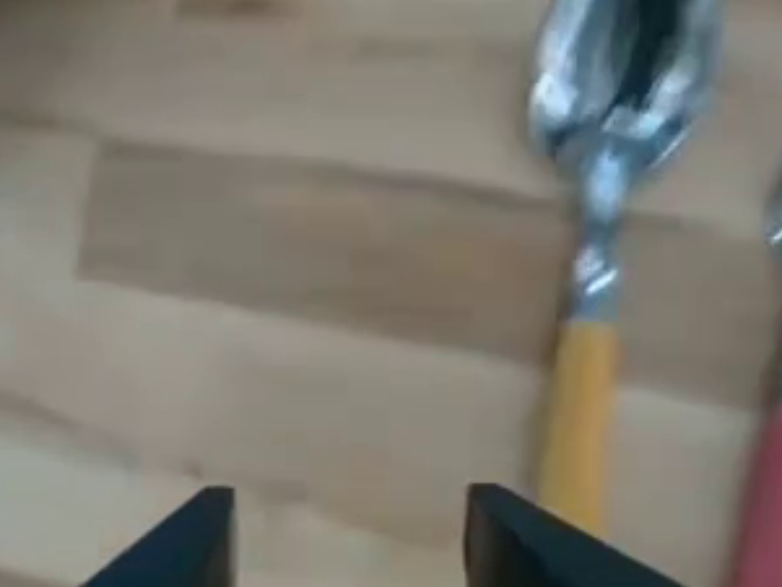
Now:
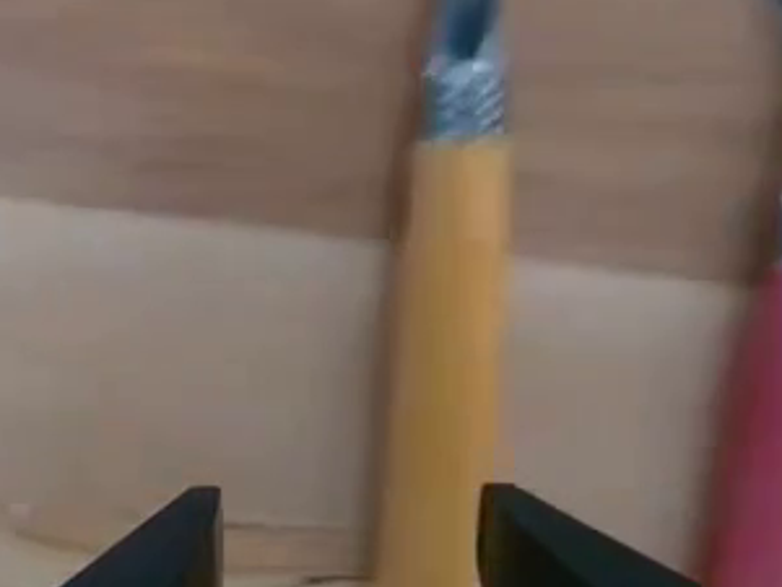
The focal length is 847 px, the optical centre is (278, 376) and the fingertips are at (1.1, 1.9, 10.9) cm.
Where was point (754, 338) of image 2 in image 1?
[765, 447]
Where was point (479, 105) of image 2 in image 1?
[602, 302]
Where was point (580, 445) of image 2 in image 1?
[654, 504]
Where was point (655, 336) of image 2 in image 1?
[705, 441]
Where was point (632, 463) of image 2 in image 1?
[687, 519]
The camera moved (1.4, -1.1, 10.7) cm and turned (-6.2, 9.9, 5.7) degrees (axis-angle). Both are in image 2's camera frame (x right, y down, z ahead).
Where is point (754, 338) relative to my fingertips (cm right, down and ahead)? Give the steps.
In image 1: (765, 447)
Lens distortion: small
With the camera's turn undone = (765, 447) rotated by (6.2, -9.9, -5.7) degrees = (586, 315)
Disparity in x = 586 - 754 = -168 px
Pixels from centre = 586 - 278 = 308 px
Depth = (focal length * move right - pixels from centre * move ahead) / disparity = (847 * 1.4 - 308 * 10.7) / (-168) = (1185.8 - 3295.6) / (-168) = -2109.8 / (-168) = 12.6 cm
Right of the camera = (x - centre x) * depth / focal length = (754 - 278) * 12.6 / 847 = 7.1 cm
Down from the camera = (y - centre y) * depth / focal length = (338 - 376) * 12.6 / 847 = -0.6 cm
From the fingertips = (right, down, depth) - fingertips = (7.1, -0.6, 12.6) - (1.1, 1.9, 10.9) = (6.0, -2.5, 1.7) cm
Between the fingers? no
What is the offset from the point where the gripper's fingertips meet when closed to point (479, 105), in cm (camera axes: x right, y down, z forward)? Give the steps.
In image 1: (602, 302)
Lens distortion: small
With the camera's turn undone = (602, 302) rotated by (6.2, -9.9, -5.7) degrees = (434, 190)
Disparity in y = 190 - 105 = 85 px
Pixels from centre = 190 - 376 = -186 px
Depth = (focal length * move down - pixels from centre * move ahead) / disparity = (847 * (-1.1) - (-186) * 10.7) / 85 = (-931.7 - (-1990.2)) / 85 = 1058.5 / 85 = 12.5 cm
Right of the camera = (x - centre x) * depth / focal length = (479 - 278) * 12.5 / 847 = 3.0 cm
Down from the camera = (y - centre y) * depth / focal length = (105 - 376) * 12.5 / 847 = -4.0 cm
From the fingertips = (right, down, depth) - fingertips = (3.0, -4.0, 12.5) - (1.1, 1.9, 10.9) = (1.9, -5.9, 1.6) cm
Between the fingers? no
